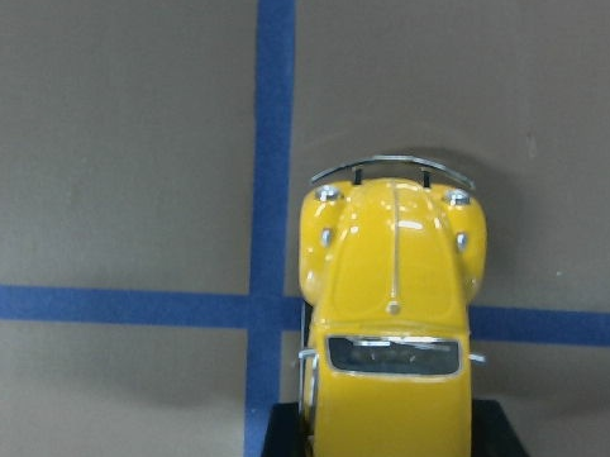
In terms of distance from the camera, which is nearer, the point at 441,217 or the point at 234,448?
the point at 441,217

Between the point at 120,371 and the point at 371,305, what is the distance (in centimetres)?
8.4

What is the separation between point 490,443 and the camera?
0.433ft

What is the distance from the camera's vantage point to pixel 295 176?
0.552 ft

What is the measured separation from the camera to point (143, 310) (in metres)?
0.173

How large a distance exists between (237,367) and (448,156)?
0.087 metres

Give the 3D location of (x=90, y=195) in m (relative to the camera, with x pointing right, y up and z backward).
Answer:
(-0.061, 0.009, -0.171)

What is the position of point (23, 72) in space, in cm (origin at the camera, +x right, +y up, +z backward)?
(-7.9, 4.4, -17.0)

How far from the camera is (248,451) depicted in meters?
0.175

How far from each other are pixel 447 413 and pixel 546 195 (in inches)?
2.92

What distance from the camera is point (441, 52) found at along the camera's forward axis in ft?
0.538

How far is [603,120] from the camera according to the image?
163 millimetres

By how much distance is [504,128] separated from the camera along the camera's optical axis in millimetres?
165

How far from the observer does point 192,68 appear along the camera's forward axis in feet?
0.550

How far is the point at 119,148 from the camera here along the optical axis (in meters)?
0.170

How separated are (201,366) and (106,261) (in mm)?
41

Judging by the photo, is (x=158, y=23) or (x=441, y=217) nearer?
(x=441, y=217)

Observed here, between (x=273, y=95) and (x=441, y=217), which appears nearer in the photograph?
(x=441, y=217)

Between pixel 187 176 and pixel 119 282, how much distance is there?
37 mm

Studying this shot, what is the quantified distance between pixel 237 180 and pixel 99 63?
0.050m

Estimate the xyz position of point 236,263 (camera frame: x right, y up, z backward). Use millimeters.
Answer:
(-20, -10, -171)
